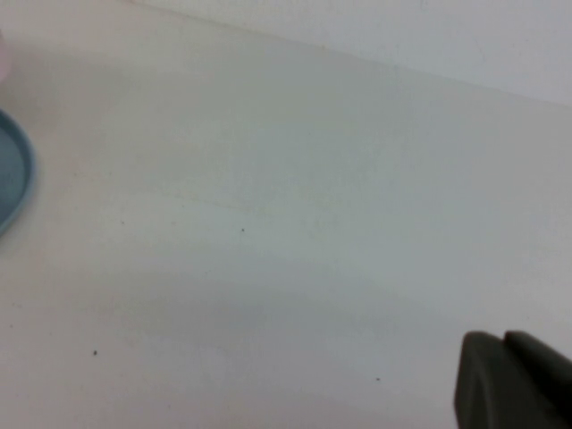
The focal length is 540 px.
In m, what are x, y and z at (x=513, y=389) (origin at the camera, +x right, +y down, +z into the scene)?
(0.038, 0.027, 0.090)

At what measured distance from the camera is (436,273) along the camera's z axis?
35.3cm

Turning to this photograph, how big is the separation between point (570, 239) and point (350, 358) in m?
0.232

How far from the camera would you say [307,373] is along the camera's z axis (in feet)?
0.901

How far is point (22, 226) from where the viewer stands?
0.979ft

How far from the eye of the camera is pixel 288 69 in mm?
510

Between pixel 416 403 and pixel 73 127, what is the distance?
0.915 ft

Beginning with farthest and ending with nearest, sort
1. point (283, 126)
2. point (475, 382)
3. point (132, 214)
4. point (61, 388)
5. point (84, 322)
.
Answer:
1. point (283, 126)
2. point (132, 214)
3. point (84, 322)
4. point (61, 388)
5. point (475, 382)

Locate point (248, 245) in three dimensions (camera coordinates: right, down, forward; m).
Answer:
(-0.022, 0.012, 0.330)

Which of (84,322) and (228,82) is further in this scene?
(228,82)

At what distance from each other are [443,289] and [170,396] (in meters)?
0.184

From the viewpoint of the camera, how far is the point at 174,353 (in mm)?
265

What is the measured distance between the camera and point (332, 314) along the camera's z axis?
306 millimetres

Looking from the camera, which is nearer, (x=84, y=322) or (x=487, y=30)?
(x=84, y=322)

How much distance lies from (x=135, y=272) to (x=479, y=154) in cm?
32.5

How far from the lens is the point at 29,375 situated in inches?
9.43

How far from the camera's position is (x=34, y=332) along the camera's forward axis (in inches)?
10.05

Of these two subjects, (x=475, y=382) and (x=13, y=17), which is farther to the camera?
(x=13, y=17)

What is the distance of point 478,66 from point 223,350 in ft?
1.465

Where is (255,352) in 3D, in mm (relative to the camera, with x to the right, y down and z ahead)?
(-15, 64, 276)

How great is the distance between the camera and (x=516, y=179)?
46.3 cm

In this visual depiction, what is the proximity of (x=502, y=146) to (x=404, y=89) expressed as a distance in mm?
108

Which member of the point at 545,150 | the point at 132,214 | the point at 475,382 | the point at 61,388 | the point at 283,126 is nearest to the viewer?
the point at 475,382
